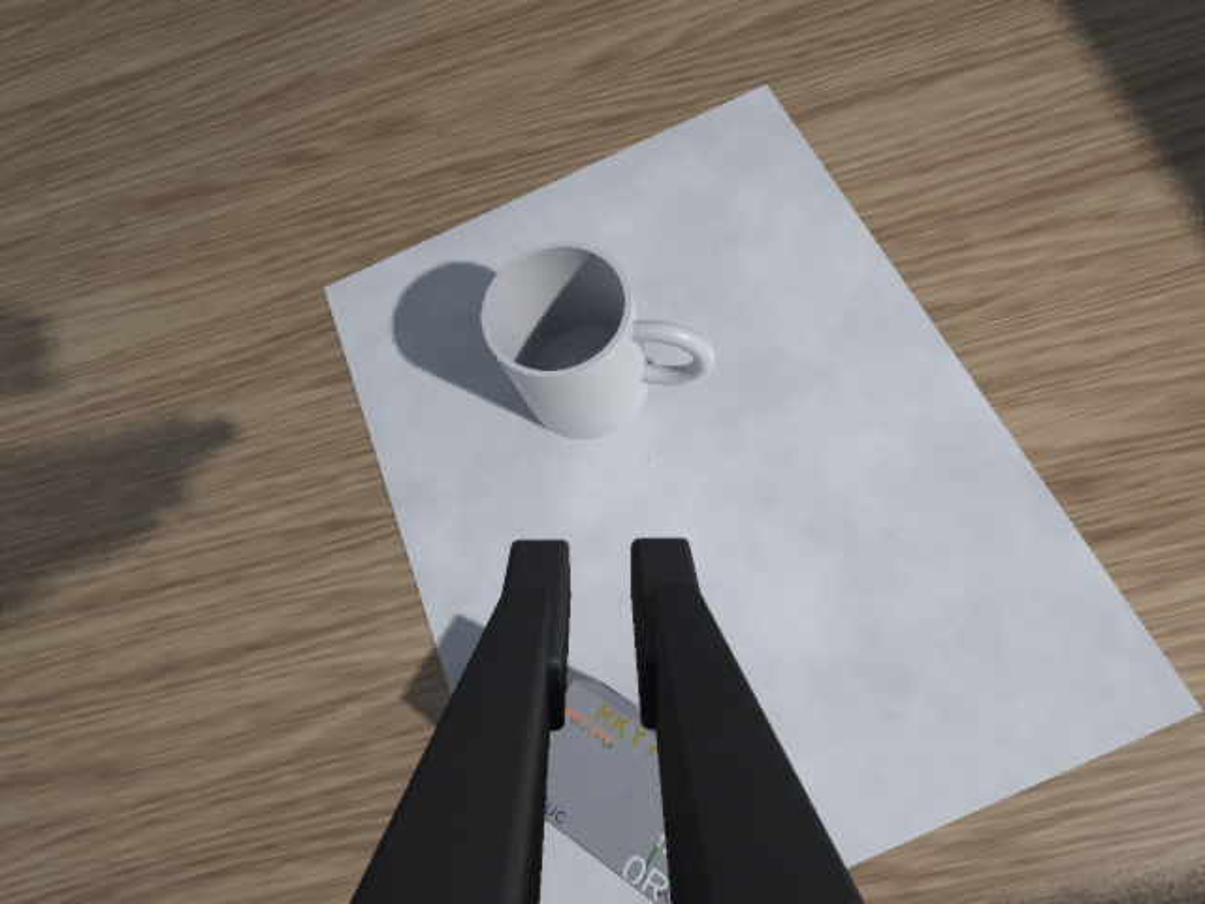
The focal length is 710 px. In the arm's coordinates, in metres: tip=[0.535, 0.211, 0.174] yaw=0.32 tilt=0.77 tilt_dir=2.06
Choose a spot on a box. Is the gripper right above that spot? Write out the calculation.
Box: pixel (609, 786)
Going straight down, the gripper lands at: (682, 654)
Error right in the image ≈ -0.025 m
Error up in the image ≈ -0.050 m
Image right, in the arm's axes = (cos(yaw), sin(yaw)) = (cos(0.32), sin(0.32)) = (0.949, 0.315)
Image up, in the arm's axes = (-sin(yaw), cos(yaw)) = (-0.315, 0.949)
Move = error right × image right + error up × image up = -0.025 × (0.949, 0.315) + (-0.050) × (-0.315, 0.949) = (-0.008, -0.055) m
New position = tip + move = (0.535, 0.211) + (-0.008, -0.055) = (0.527, 0.156) m
Distance to move = √((-0.008)² + (-0.055)²) = 0.056 m
Lined up (within 0.02 m)? 0.056 ≥ 0.02, so no
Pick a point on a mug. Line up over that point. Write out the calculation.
Mug: pixel (569, 326)
Going straight down, the gripper lands at: (682, 654)
Error right in the image ≈ -0.054 m
Error up in the image ≈ 0.178 m
Image right, in the arm's axes = (cos(yaw), sin(yaw)) = (cos(0.32), sin(0.32)) = (0.949, 0.315)
Image up, in the arm's axes = (-sin(yaw), cos(yaw)) = (-0.315, 0.949)
Move = error right × image right + error up × image up = -0.054 × (0.949, 0.315) + 0.178 × (-0.315, 0.949) = (-0.107, 0.152) m
New position = tip + move = (0.535, 0.211) + (-0.107, 0.152) = (0.428, 0.363) m
Distance to move = √((-0.107)² + 0.152²) = 0.186 m
Already lined up (within 0.02 m)? 0.186 ≥ 0.02, so no
